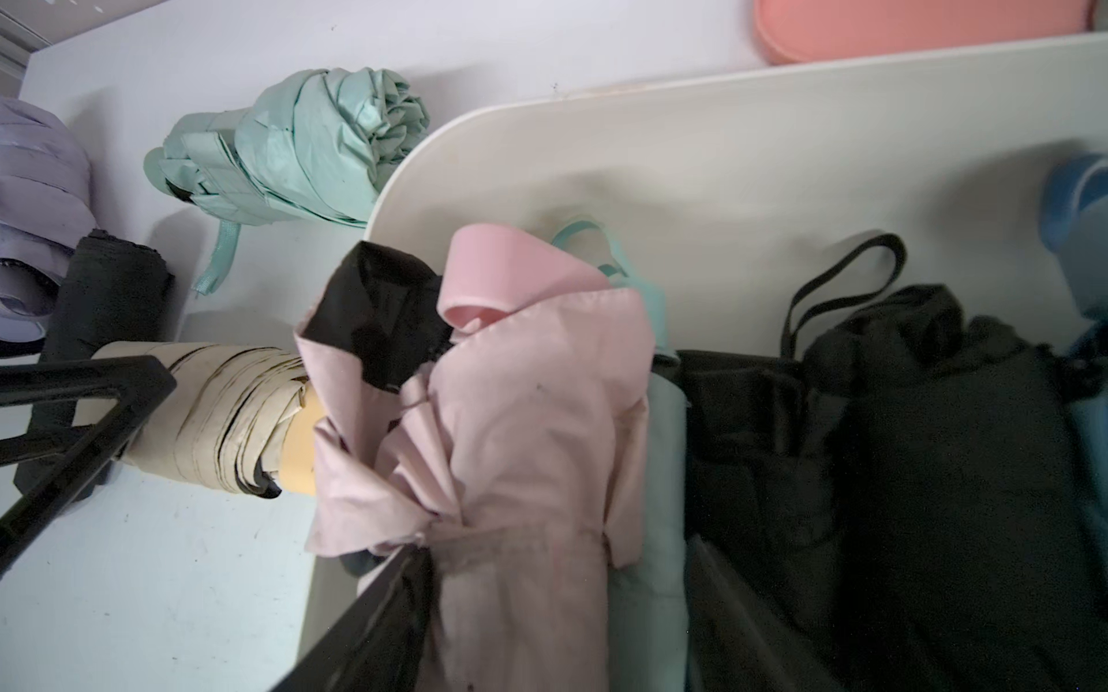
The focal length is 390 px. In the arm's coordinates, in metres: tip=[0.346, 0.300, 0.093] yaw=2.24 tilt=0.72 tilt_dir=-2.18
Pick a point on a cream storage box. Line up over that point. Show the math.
Cream storage box: at (659, 150)
Going straight down, the gripper lands at: (603, 505)
Offset right in the image ~ 0.030 m
Offset up in the image ~ 0.125 m
Image right, in the arm's axes = (cos(yaw), sin(yaw)) = (cos(2.24), sin(2.24)) = (-0.620, 0.784)
Image up, in the arm's axes = (-sin(yaw), cos(yaw)) = (-0.784, -0.620)
Move = offset right * image right + offset up * image up = 0.030 * (-0.620, 0.784) + 0.125 * (-0.784, -0.620) = (-0.117, -0.054) m
Goal = tip + move = (0.346, 0.300) + (-0.117, -0.054) = (0.229, 0.246) m
Distance to move = sqrt((-0.117)**2 + (-0.054)**2) = 0.129 m
Lined up before the move (within 0.02 m)? 0.129 >= 0.02, so no
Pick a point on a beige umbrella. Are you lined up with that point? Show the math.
Beige umbrella: at (221, 413)
Going straight down, the gripper lands at: (603, 505)
Offset right in the image ~ -0.182 m
Offset up in the image ~ 0.037 m
Image right, in the arm's axes = (cos(yaw), sin(yaw)) = (cos(2.24), sin(2.24)) = (-0.620, 0.784)
Image up, in the arm's axes = (-sin(yaw), cos(yaw)) = (-0.784, -0.620)
Move = offset right * image right + offset up * image up = -0.182 * (-0.620, 0.784) + 0.037 * (-0.784, -0.620) = (0.084, -0.166) m
Goal = tip + move = (0.346, 0.300) + (0.084, -0.166) = (0.430, 0.134) m
Distance to move = sqrt(0.084**2 + (-0.166)**2) = 0.186 m
Lined up (within 0.02 m)? 0.186 >= 0.02, so no
